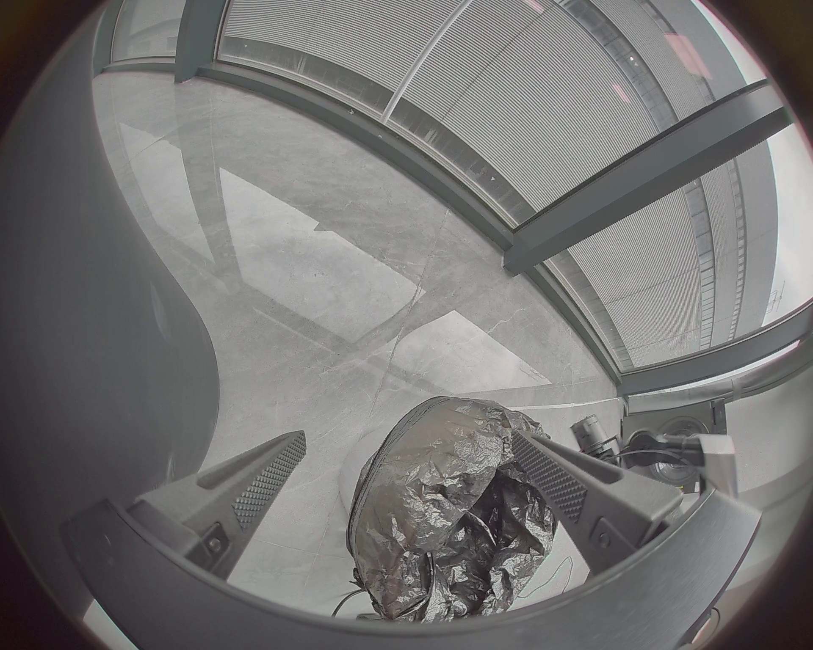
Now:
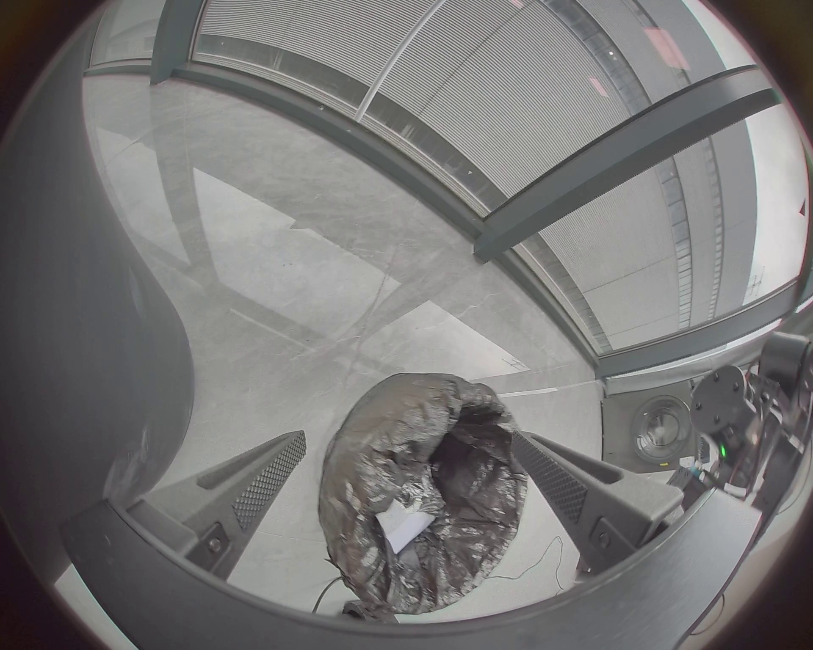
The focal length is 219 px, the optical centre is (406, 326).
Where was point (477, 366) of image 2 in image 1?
[505, 383]
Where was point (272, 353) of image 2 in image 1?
[302, 367]
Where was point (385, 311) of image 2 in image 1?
[417, 325]
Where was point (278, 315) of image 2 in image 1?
[309, 327]
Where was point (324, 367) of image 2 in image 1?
[354, 382]
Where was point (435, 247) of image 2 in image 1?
[466, 258]
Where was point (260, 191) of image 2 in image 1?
[291, 196]
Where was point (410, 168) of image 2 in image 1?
[441, 177]
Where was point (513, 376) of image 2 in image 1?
[538, 390]
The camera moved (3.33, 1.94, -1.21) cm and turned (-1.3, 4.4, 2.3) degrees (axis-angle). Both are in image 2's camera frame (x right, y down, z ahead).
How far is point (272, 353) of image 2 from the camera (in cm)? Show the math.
Match in image 1: (302, 367)
Lens distortion: too large to triangulate
Depth by eye ≈ 32.7 cm
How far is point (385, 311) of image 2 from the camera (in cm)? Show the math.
Match in image 1: (417, 325)
Lens distortion: small
Corrected for the turn = (417, 325) rotated by (1.3, -4.4, -2.3) degrees = (400, 320)
Shift in x = 400 - 385 = 15 px
Pixels from centre = 400 - 406 = -6 px
Depth = (focal length * move right - pixels from centre * move ahead) / shift = (219 * 3.33 - (-6) * (-1.21)) / 15 = (729.27 - 7.26) / 15 = 722.01 / 15 = 48.1 cm
